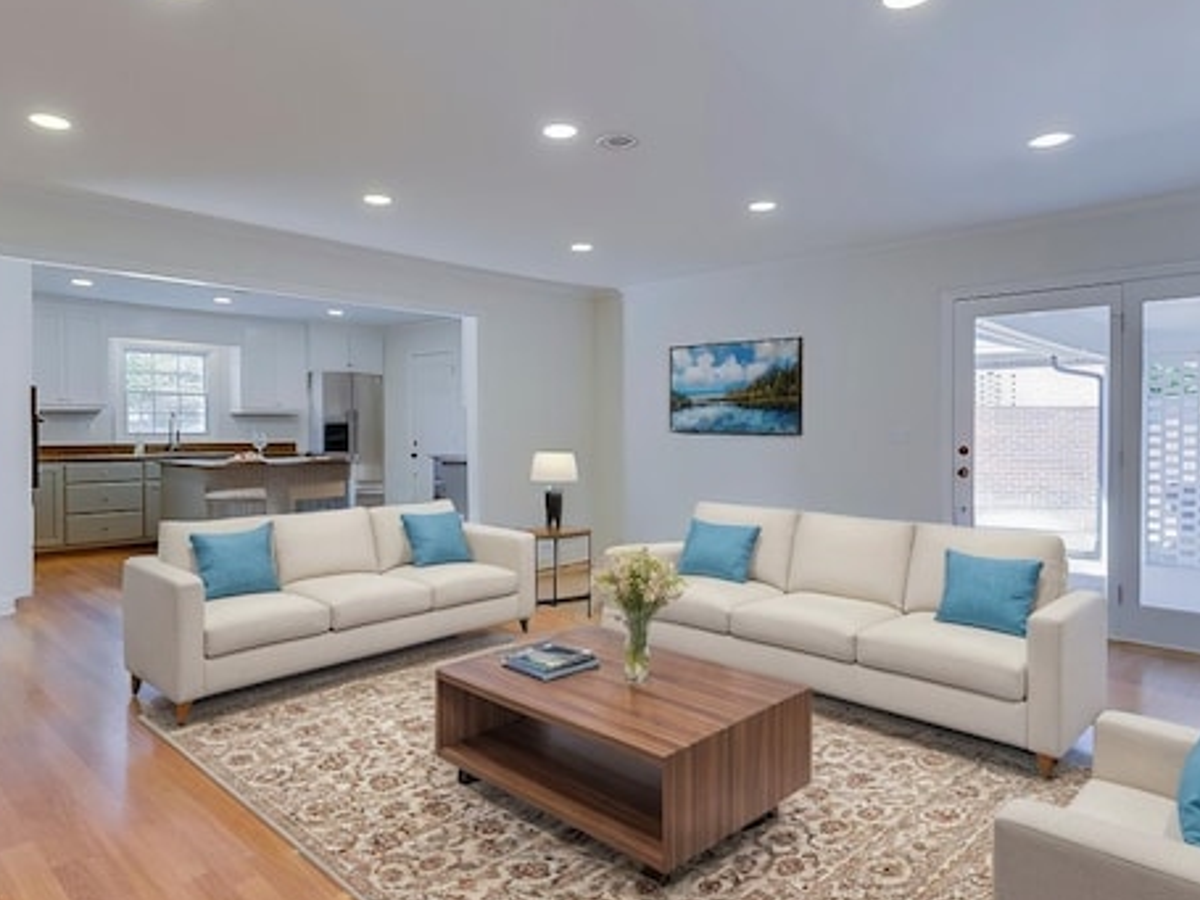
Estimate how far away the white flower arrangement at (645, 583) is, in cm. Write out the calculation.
Opposite edges: (595, 583), (684, 583)
Physical size ≈ 30.9 cm
Size in the image = 684 − 595 = 89 px
Focal length ≈ 800 px
Distance = focal length × physical size ÷ size in the image = 800 × 30.9 ÷ 89 = 277.8 cm
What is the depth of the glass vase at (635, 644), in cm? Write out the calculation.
Opposite edges: (638, 613), (638, 684)
Physical size ≈ 25.1 cm
Size in the image = 684 − 613 = 71 px
Distance = focal length × physical size ÷ size in the image = 800 × 25.1 ÷ 71 = 282.8 cm
